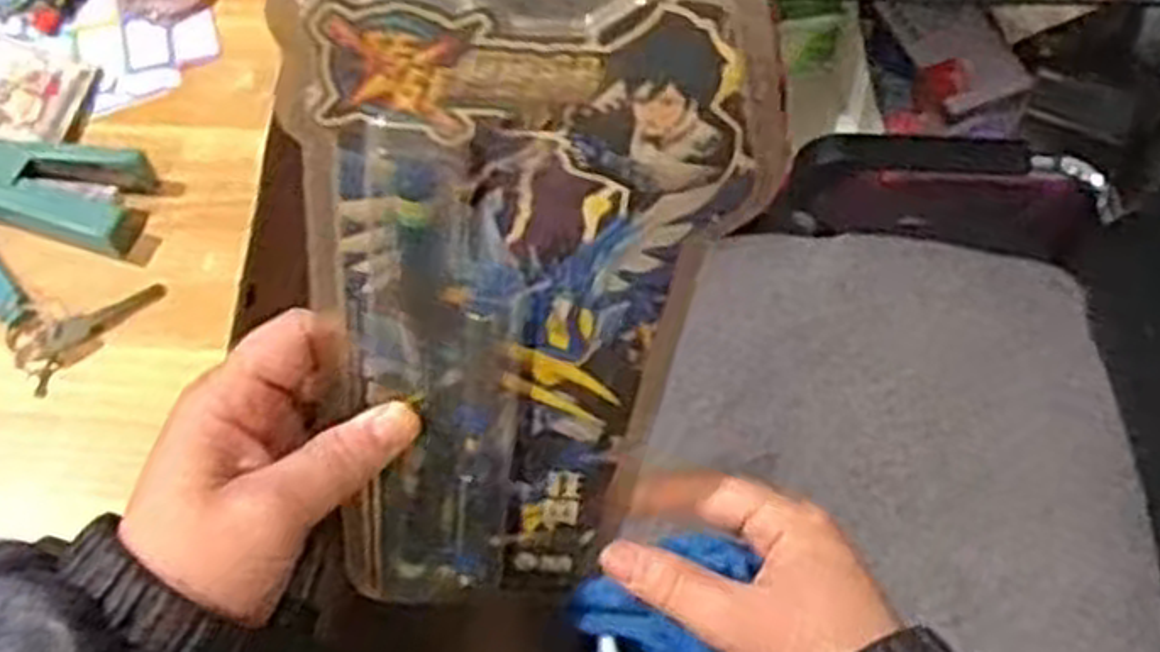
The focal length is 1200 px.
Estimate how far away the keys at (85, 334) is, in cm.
67.6
